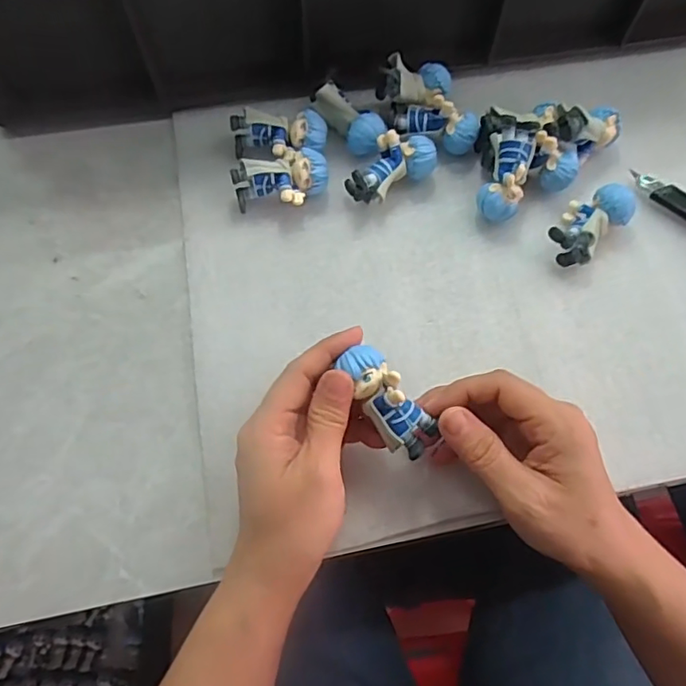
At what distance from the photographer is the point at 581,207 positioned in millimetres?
373

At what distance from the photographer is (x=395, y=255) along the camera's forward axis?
0.372m

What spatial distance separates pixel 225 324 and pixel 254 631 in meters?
0.172

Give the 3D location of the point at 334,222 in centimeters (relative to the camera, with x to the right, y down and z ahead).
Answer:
(-0.6, -8.1, 37.9)

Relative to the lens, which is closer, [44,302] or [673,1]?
[44,302]

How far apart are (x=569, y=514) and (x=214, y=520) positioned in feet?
0.604

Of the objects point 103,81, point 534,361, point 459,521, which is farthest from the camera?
point 103,81

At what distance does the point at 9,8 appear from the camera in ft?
1.096

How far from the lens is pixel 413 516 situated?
309 mm

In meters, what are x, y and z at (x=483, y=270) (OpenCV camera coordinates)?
(0.092, -0.048, 0.369)

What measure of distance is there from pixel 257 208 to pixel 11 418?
0.198 m

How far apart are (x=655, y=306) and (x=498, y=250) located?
10.5 cm

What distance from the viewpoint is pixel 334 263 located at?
0.368 m

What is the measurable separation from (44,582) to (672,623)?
0.317m

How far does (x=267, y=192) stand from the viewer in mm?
370

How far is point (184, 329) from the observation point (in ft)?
1.164

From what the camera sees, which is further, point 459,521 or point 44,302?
point 44,302

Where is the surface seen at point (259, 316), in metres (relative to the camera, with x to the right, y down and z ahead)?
(-0.052, -0.017, 0.350)

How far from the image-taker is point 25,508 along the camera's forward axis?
1.027 ft

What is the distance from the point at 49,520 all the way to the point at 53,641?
2.504 feet

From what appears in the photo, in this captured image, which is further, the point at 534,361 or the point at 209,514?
the point at 534,361

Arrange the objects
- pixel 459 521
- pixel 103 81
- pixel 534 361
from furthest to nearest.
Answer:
pixel 103 81 > pixel 534 361 > pixel 459 521

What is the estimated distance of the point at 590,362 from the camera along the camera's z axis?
34.8 cm
